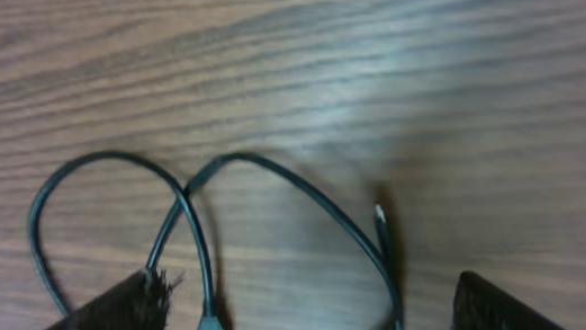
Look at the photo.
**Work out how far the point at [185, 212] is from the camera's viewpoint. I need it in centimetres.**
Roughly 19.1 centimetres.

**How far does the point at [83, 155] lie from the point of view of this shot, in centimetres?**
Close to 20.9 centimetres.

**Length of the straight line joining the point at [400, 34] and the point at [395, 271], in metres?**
approx 0.111 metres

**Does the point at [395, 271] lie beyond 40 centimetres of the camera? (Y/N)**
N

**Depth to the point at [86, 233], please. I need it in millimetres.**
Looks like 216 millimetres.

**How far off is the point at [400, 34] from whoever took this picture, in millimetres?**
160 millimetres, roughly.

